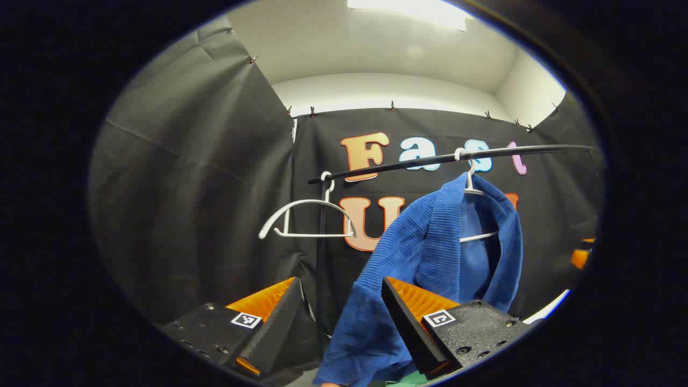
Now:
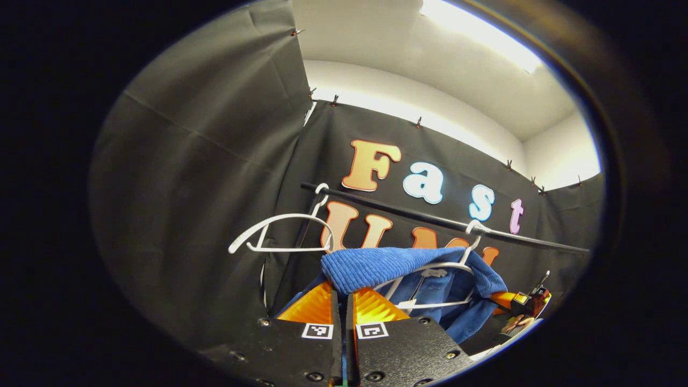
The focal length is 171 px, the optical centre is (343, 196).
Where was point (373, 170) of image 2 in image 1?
[368, 159]
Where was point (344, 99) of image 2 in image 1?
[319, 108]
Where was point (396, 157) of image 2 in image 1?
[385, 141]
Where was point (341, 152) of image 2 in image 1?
[335, 154]
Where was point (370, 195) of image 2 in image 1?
[374, 180]
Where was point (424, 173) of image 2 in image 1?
[415, 146]
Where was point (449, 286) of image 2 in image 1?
[476, 219]
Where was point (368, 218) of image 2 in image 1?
[381, 202]
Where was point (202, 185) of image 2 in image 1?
[220, 208]
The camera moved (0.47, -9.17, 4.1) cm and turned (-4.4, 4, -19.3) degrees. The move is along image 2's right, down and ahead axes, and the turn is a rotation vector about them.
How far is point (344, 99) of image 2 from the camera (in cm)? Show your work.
Same point in image 1: (319, 108)
Lens distortion: too large to triangulate
Depth ≈ 107.2 cm
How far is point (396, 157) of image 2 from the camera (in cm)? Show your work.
Same point in image 1: (385, 141)
Lens distortion: too large to triangulate
Depth ≈ 84.0 cm
